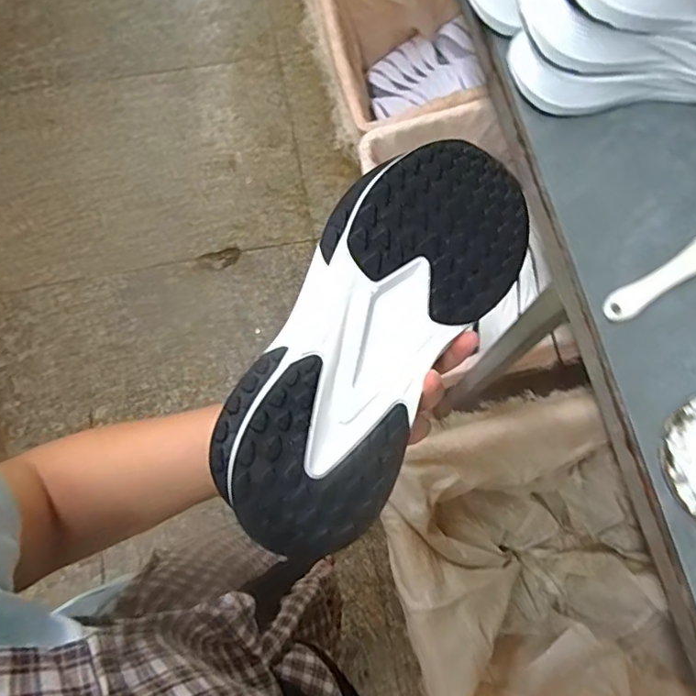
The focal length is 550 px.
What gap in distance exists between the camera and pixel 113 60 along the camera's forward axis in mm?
1689

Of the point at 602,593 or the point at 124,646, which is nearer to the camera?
the point at 124,646

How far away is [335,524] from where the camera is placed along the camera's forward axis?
301 mm

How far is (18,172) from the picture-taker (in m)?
1.570

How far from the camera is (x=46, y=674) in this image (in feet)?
0.669

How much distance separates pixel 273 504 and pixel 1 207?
1.606 m

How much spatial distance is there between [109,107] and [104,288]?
582 millimetres

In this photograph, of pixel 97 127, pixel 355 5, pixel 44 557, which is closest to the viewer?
pixel 44 557

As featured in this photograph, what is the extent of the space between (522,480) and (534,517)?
15.8cm

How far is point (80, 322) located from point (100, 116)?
2.110 ft

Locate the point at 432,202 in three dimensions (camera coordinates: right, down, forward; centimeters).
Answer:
(5.4, -9.3, 34.9)

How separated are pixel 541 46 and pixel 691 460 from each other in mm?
333

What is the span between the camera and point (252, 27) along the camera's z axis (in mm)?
1686

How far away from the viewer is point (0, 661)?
194 mm

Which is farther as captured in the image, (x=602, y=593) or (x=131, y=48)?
(x=131, y=48)

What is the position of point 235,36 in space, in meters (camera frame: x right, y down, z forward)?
(-0.336, -0.939, 1.670)

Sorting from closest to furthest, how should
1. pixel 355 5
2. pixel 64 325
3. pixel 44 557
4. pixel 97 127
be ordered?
1. pixel 44 557
2. pixel 355 5
3. pixel 64 325
4. pixel 97 127

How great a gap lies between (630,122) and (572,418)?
1.333 ft

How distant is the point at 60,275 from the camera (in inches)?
58.65

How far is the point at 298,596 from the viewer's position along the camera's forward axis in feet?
1.743

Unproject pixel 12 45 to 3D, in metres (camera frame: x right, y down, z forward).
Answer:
(-1.006, -0.911, 1.697)

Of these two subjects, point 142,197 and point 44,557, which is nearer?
point 44,557

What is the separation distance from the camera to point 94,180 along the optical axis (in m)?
1.579
